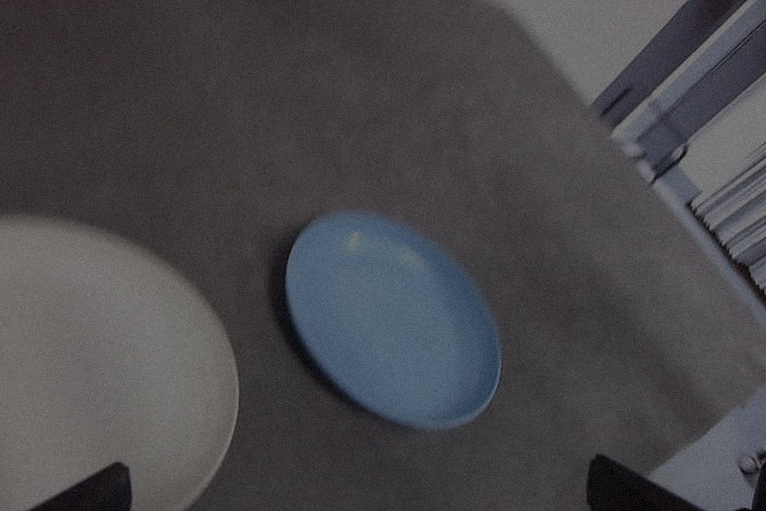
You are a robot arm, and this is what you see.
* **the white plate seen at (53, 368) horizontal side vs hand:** left
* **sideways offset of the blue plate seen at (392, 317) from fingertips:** 2.5 cm to the right
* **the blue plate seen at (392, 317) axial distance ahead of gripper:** 37.7 cm
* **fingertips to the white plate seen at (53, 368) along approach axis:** 21.7 cm
